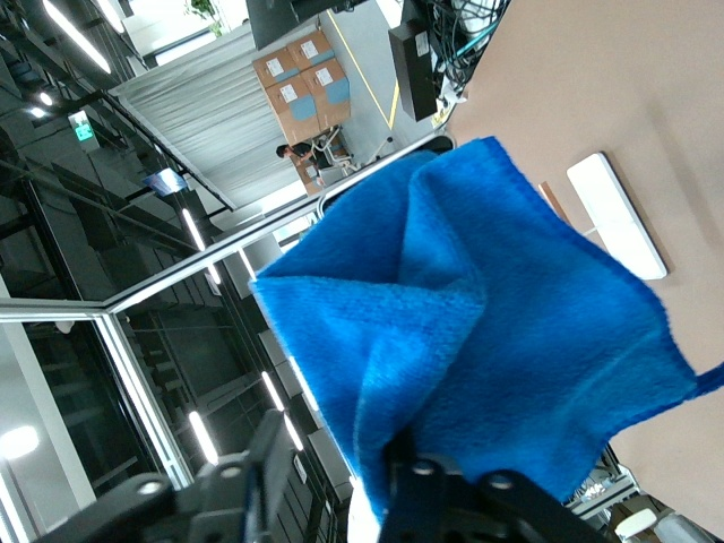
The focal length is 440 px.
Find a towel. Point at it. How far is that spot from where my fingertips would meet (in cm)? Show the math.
Where the fingertips would meet: pixel (336, 432), depth ~ 16.4 cm
Towel: pixel (441, 310), depth ~ 12.6 cm
Forward = object depth - fingertip depth = 12.6 - 16.4 = -3.8 cm
Right of the fingertips ~ 3.3 cm
Down from the fingertips ~ -4.9 cm
Total distance = sqrt(forward**2 + right**2 + down**2) = sqrt((-3.8)**2 + 3.3**2 + (-4.9)**2) = 7.0 cm
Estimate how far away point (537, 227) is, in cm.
15.5
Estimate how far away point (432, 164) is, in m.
0.16
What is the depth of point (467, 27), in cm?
92.3
